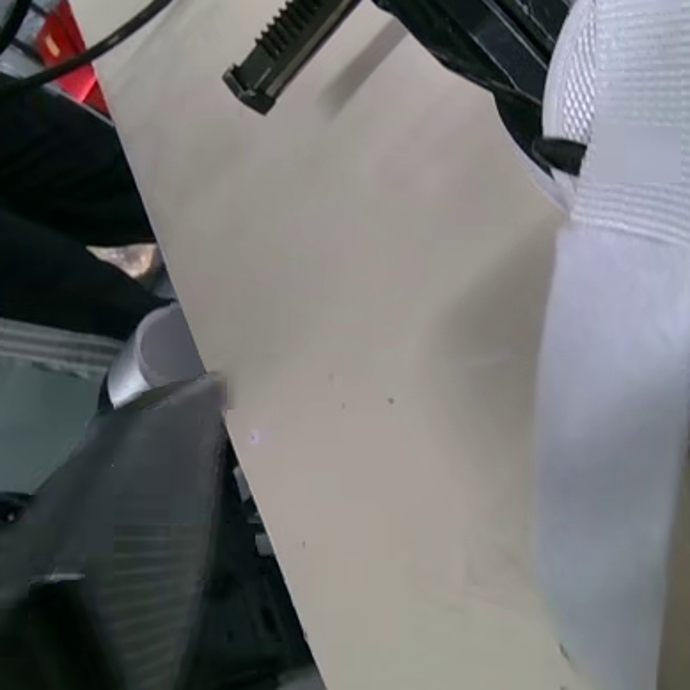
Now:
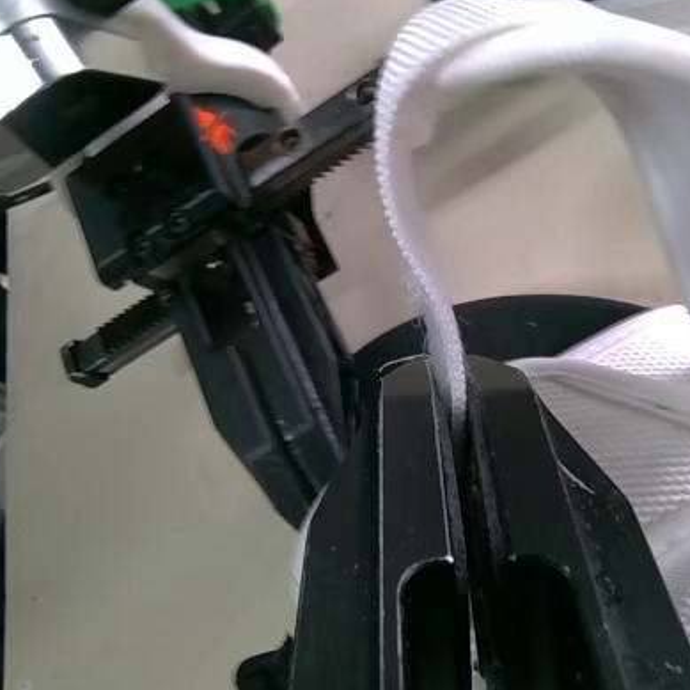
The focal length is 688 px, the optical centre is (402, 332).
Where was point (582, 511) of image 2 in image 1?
on the gripper
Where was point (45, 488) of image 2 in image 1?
[220, 240]
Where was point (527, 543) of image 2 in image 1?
on the gripper
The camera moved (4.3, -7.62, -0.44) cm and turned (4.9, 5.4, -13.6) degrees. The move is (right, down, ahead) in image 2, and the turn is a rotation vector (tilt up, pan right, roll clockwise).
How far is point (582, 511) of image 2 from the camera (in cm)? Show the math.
In image 1: it moves with the camera, so can't triangulate
Estimated depth ≈ 6.5 cm
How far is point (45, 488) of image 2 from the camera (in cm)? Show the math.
In image 1: (220, 240)
Lens distortion: small
With the camera's turn undone = (220, 240) rotated by (-4.9, -5.4, 13.6) degrees = (172, 249)
Parallax in y = 249 - 488 = -239 px
Pixels from centre = 249 - 332 = -83 px
Depth = (focal length * move down - pixels from centre * move ahead) / parallax = (688 * (-7.62) - (-83) * (-0.44)) / (-239) = (-5242.56 - 36.52) / (-239) = -5279.08 / (-239) = 22.1 cm
